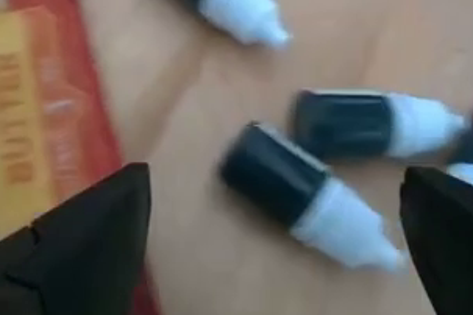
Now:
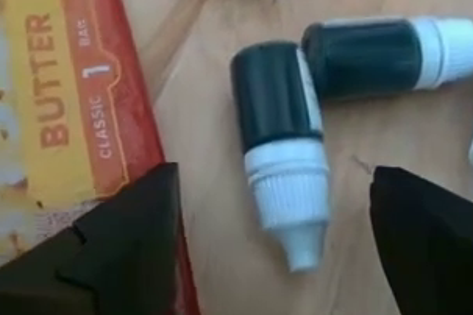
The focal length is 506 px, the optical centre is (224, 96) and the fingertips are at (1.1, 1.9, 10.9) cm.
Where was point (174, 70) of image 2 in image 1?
[173, 119]
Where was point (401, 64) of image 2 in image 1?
[378, 135]
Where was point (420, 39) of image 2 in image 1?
[395, 114]
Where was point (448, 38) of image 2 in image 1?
[419, 115]
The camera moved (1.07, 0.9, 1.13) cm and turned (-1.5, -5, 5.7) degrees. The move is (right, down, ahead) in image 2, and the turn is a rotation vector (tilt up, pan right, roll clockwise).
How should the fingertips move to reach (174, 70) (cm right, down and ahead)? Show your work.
In image 1: (173, 119)
Lens distortion: small
With the camera's turn undone = (173, 119) rotated by (1.5, 5, -5.7) degrees = (219, 108)
Shift in x = 219 − 174 = 45 px
Pixels from centre = 219 − 224 = -5 px
Depth = (focal length × move right − pixels from centre × move ahead) ÷ shift = (506 × 1.07 − (-5) × 1.13) ÷ 45 = (541.42 − (-5.65)) ÷ 45 = 547.07 ÷ 45 = 12.2 cm
Right of the camera = (x − centre x) × depth ÷ focal length = (174 − 224) × 12.2 ÷ 506 = -1.2 cm
Down from the camera = (y − centre y) × depth ÷ focal length = (70 − 96) × 12.2 ÷ 506 = -0.6 cm
Offset = (right, down, depth) − fingertips = (-1.2, -0.6, 12.2) − (1.1, 1.9, 10.9) = (-2.3, -2.5, 1.3) cm
Between the fingers? no
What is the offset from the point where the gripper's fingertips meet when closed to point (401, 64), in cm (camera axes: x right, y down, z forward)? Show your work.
In image 1: (378, 135)
Lens distortion: small
With the camera's turn undone = (378, 135) rotated by (1.5, 5, -5.7) degrees = (430, 105)
Shift in y = 105 − 64 = 41 px
Pixels from centre = 105 − 96 = 9 px
Depth = (focal length × move down − pixels from centre × move ahead) ÷ shift = (506 × 0.9 − 9 × 1.13) ÷ 41 = (455.4 − 10.17) ÷ 41 = 445.23 ÷ 41 = 10.9 cm
Right of the camera = (x − centre x) × depth ÷ focal length = (401 − 224) × 10.9 ÷ 506 = 3.8 cm
Down from the camera = (y − centre y) × depth ÷ focal length = (64 − 96) × 10.9 ÷ 506 = -0.7 cm
Offset = (right, down, depth) − fingertips = (3.8, -0.7, 10.9) − (1.1, 1.9, 10.9) = (2.7, -2.6, 0.0) cm
Between the fingers? no
